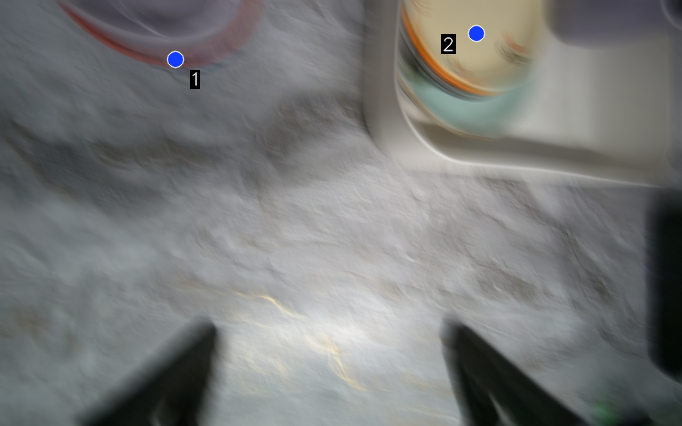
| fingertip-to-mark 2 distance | 0.296 m. |
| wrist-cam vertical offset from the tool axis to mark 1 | 0.094 m up. |
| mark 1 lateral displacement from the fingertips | 0.099 m to the left. |
